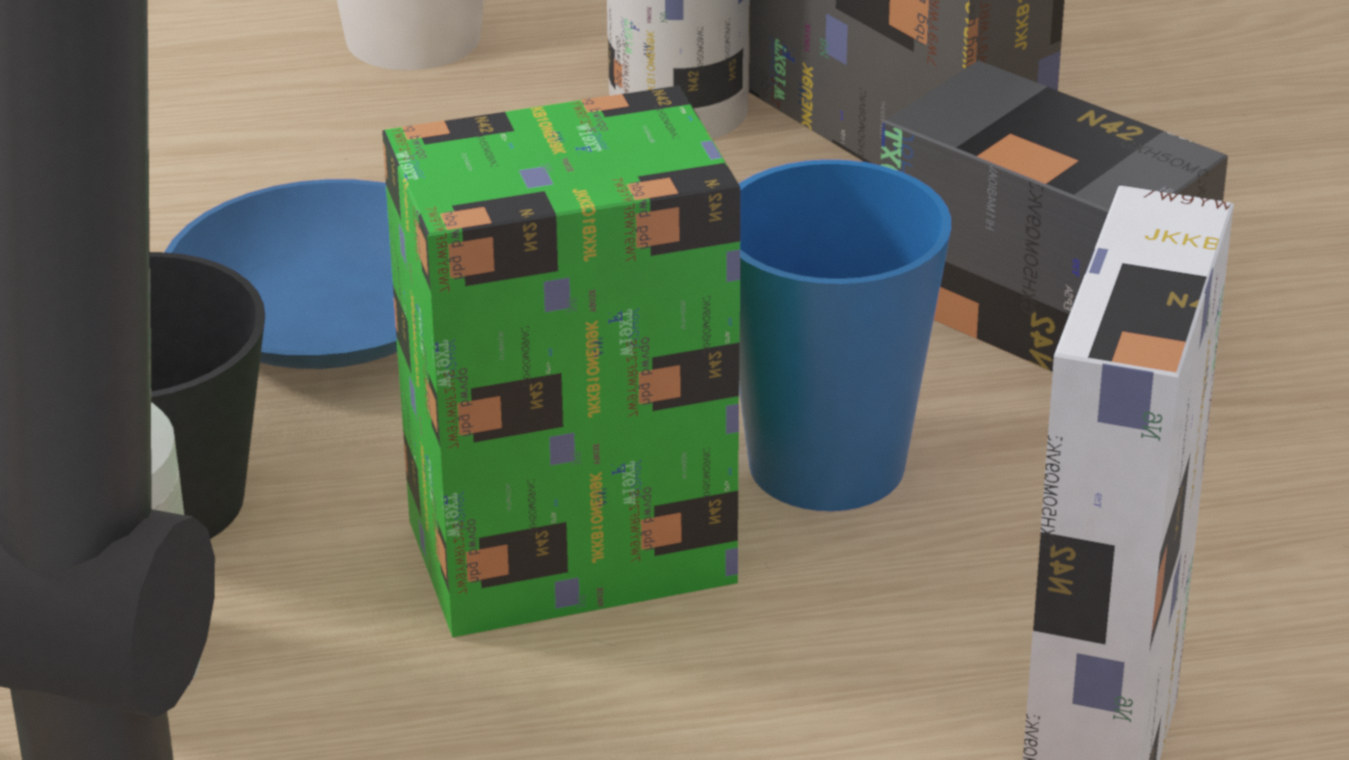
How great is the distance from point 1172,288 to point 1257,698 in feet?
0.658

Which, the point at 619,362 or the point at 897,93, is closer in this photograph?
the point at 619,362

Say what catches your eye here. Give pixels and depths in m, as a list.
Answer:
- cup (834, 334): 1.027 m

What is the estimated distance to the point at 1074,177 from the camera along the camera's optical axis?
111.5 centimetres

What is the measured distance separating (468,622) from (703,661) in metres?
0.080

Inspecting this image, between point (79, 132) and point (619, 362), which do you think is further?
point (619, 362)

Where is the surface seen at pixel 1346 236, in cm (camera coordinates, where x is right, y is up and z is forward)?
(26.9, 5.7, 122.8)

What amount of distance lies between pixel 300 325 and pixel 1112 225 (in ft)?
1.306

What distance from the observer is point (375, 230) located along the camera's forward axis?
121.3 centimetres

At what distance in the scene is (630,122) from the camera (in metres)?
0.989

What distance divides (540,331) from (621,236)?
41 mm

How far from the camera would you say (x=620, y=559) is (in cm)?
102.7

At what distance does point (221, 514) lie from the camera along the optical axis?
106.8cm

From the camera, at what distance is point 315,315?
3.867 feet

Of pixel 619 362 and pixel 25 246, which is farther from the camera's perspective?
pixel 619 362

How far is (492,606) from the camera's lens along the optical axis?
1.022 meters

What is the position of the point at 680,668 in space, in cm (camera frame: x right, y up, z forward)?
(0.2, -9.5, 101.2)

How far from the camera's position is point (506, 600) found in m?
1.022
